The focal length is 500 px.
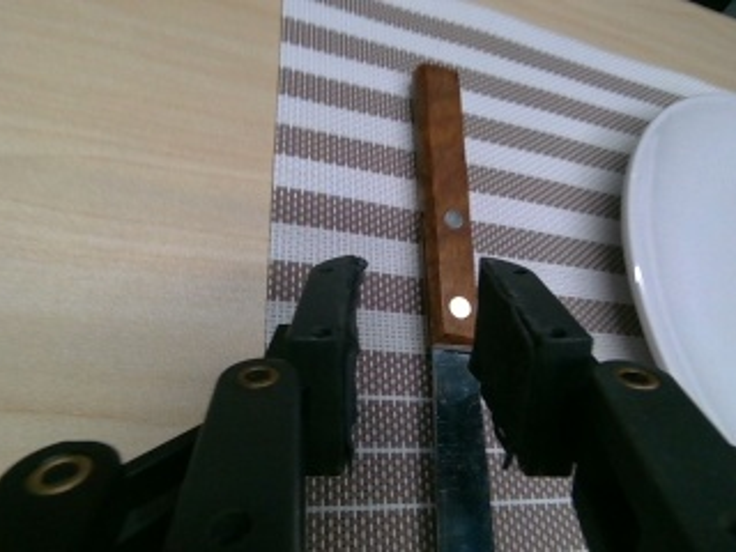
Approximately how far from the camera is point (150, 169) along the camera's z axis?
0.13 m

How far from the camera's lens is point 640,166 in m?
0.17

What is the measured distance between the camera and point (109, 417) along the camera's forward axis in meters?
0.10

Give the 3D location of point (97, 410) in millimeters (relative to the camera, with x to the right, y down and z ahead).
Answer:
(-57, 28, 105)

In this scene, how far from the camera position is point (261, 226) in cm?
13.4

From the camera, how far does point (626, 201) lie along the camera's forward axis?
0.16 meters

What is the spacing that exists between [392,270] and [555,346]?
0.07 m

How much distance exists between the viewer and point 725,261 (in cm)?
18.6

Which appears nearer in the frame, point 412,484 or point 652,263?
point 412,484

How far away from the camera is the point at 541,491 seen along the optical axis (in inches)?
5.13

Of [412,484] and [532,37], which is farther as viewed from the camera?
[532,37]

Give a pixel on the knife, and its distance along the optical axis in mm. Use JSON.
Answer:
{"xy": [445, 247], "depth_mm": 131}

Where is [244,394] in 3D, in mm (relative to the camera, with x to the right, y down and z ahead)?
(-16, 16, 66)

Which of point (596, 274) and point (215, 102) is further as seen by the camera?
point (596, 274)

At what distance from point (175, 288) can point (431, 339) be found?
0.06m

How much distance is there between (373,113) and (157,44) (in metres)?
0.07

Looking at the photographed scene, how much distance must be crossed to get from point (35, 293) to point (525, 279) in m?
0.10

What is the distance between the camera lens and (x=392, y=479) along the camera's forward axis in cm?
11.8
